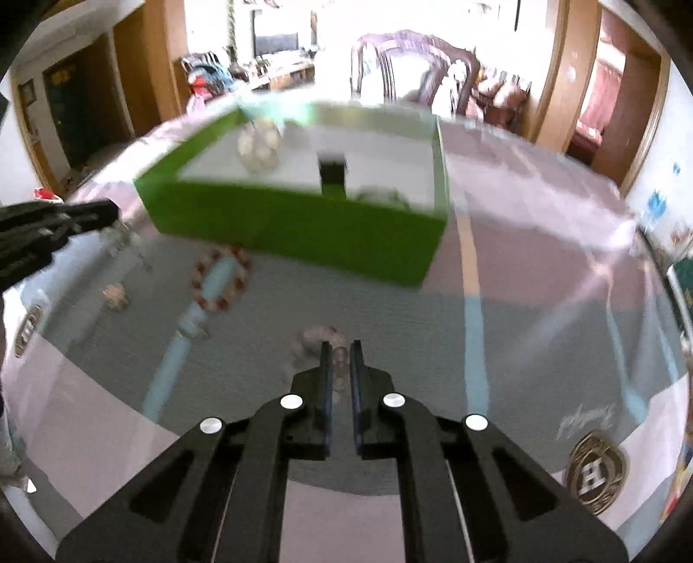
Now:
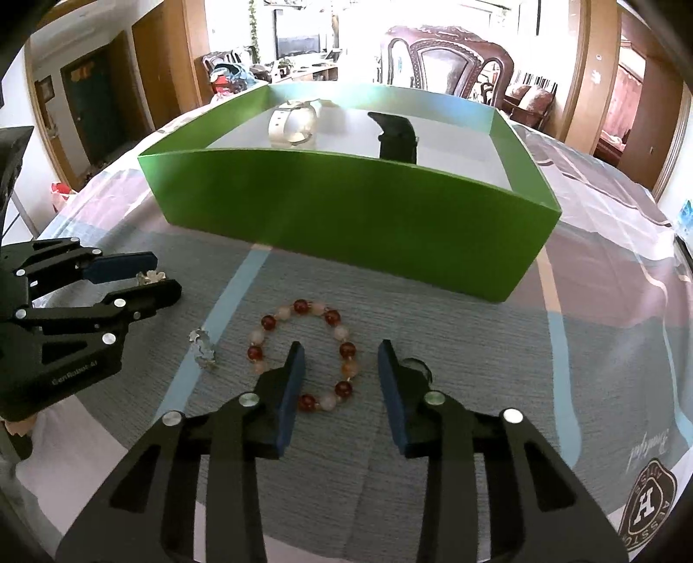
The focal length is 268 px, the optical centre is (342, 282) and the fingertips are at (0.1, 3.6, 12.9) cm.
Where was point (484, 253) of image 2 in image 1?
[394, 252]
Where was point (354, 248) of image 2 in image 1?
[302, 251]
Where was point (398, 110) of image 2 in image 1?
[352, 126]
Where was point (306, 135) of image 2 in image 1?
[271, 152]
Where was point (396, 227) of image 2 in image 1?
[329, 238]
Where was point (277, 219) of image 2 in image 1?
[243, 230]
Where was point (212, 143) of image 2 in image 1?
[191, 164]
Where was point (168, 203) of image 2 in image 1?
[157, 218]
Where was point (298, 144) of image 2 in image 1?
[264, 161]
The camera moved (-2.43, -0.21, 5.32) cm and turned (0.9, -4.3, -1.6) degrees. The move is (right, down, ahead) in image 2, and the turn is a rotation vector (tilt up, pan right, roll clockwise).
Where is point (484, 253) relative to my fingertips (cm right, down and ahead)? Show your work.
Match in image 1: (394, 252)
Lens distortion: too large to triangulate
Depth ~ 12.2 cm
Right of the camera ~ 7.2 cm
Down from the camera ~ -1.5 cm
Offset = (right, down, depth) - fingertips = (7.2, -1.5, 12.2) - (0.1, 3.6, 12.9) = (7.1, -5.1, -0.7) cm
If I closed now, would that point be between the fingertips? no
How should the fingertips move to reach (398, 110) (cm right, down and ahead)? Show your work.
Match in image 1: (352, 126)
Lens distortion: too large to triangulate
Depth ~ 24.7 cm
Right of the camera ~ 6.2 cm
Down from the camera ~ -19.0 cm
Offset = (right, down, depth) - fingertips = (6.2, -19.0, 24.7) - (0.1, 3.6, 12.9) = (6.1, -22.6, 11.8) cm
If I closed now, would that point be between the fingertips? no
